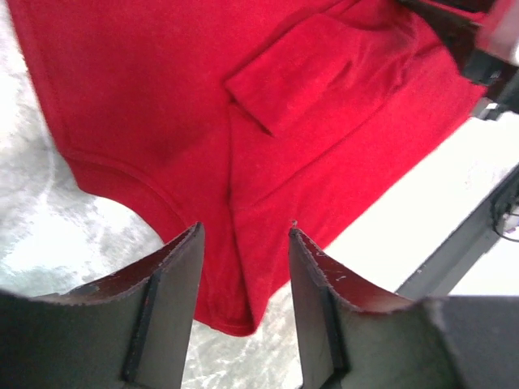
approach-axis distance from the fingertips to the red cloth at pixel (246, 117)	0.113 m
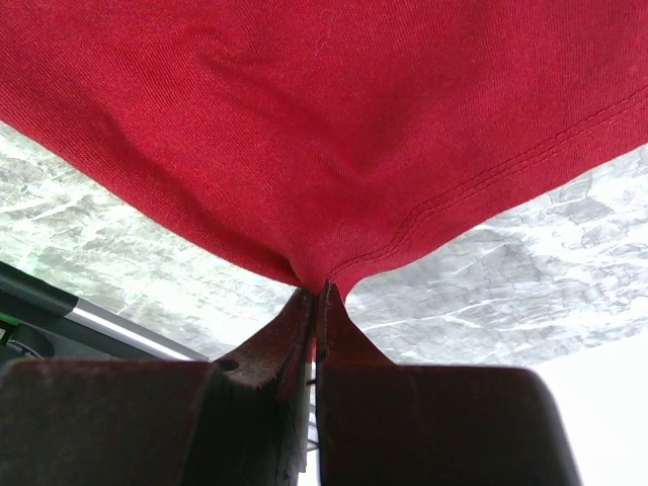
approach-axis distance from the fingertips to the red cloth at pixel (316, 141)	0.029 m
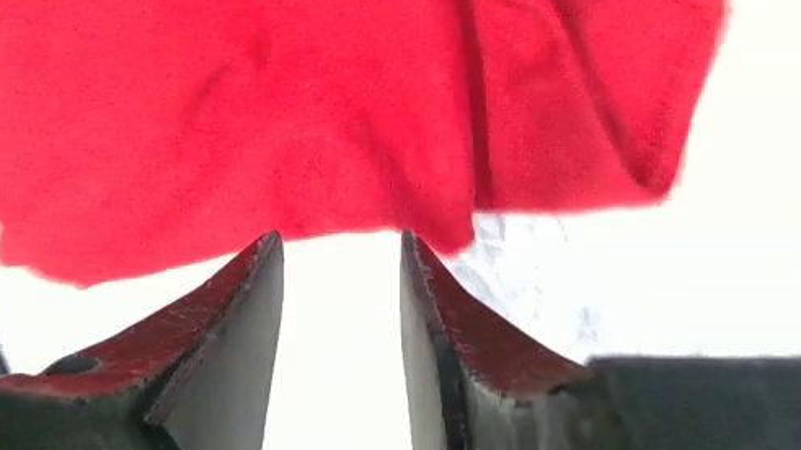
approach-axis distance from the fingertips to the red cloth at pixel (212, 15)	0.073 m
